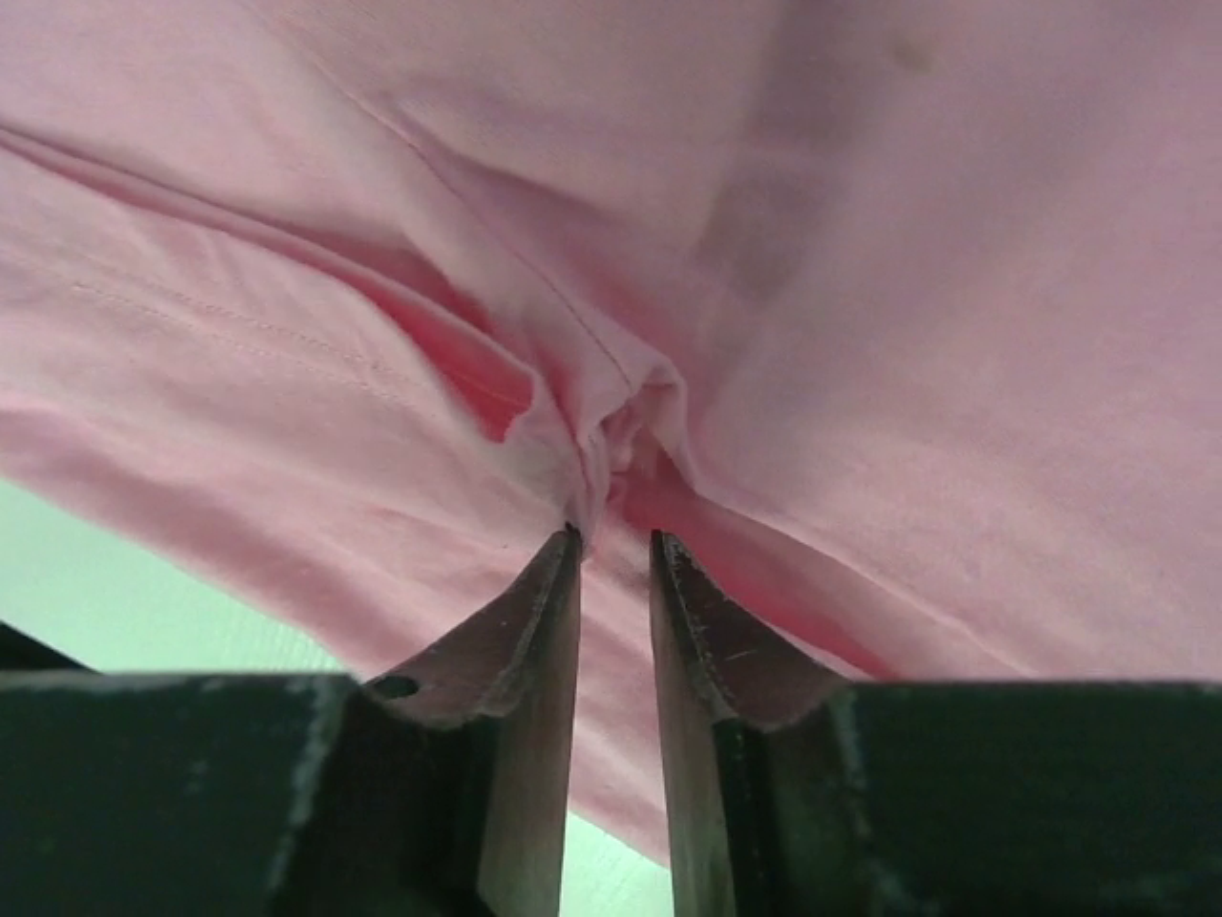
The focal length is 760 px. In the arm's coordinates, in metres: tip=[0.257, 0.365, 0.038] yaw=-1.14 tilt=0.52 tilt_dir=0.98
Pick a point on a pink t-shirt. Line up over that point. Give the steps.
Pink t-shirt: at (388, 287)
Where the gripper would land: (636, 511)
Error right in the picture ≈ -0.047 m
Error up in the picture ≈ 0.047 m
Picture right, in the arm's axes = (cos(yaw), sin(yaw)) = (cos(-1.14), sin(-1.14)) = (0.418, -0.909)
Picture up, in the arm's axes = (-sin(yaw), cos(yaw)) = (0.909, 0.418)
Move = error right * picture right + error up * picture up = -0.047 * (0.418, -0.909) + 0.047 * (0.909, 0.418) = (0.023, 0.062) m
New position = tip + move = (0.257, 0.365) + (0.023, 0.062) = (0.280, 0.427) m
Distance to move = sqrt(0.023^2 + 0.062^2) = 0.066 m
Lined up to begin with (within 0.02 m)? 0.066 >= 0.02, so no
